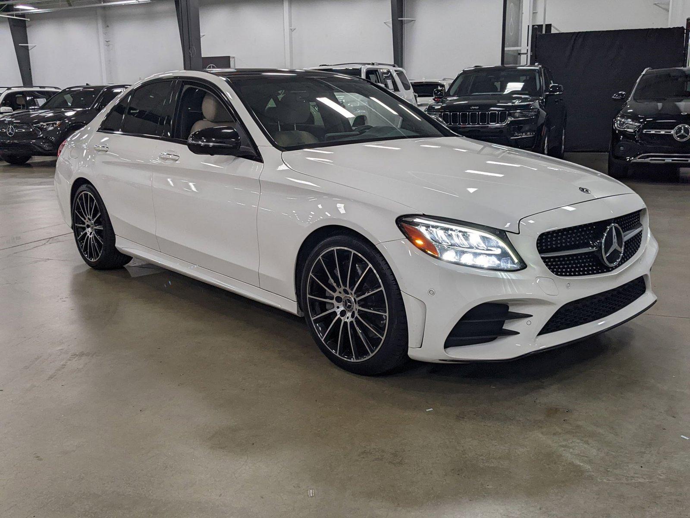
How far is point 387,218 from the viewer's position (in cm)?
267

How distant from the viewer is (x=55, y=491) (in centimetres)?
217

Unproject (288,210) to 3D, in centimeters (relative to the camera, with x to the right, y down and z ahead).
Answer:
(-27, -23, 305)

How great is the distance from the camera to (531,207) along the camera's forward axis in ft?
8.75

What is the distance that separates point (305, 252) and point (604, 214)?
1352 mm

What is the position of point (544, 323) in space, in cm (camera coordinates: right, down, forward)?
(80, 26, 259)

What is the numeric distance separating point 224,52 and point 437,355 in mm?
24645

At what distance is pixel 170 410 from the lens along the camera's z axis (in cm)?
272

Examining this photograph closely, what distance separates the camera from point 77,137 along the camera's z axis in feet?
15.7

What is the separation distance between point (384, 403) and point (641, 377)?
47.4 inches

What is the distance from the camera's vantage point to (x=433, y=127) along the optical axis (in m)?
4.04

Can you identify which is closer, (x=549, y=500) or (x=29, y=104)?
(x=549, y=500)

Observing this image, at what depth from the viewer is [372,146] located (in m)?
3.37

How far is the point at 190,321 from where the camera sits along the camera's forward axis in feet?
12.4

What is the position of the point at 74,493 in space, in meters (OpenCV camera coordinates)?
(-0.90, 0.78, 2.15)

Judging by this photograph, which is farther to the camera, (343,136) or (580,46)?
(580,46)

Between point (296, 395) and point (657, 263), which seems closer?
point (296, 395)

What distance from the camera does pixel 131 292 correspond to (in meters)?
4.36

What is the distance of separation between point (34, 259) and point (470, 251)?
412 cm

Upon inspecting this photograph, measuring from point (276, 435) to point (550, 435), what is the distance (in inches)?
41.4

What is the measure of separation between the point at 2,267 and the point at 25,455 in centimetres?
317

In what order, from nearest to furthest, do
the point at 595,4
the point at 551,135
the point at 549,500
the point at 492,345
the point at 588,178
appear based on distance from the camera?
the point at 549,500 → the point at 492,345 → the point at 588,178 → the point at 551,135 → the point at 595,4

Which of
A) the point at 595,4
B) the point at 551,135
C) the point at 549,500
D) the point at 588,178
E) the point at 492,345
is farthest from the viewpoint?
the point at 595,4
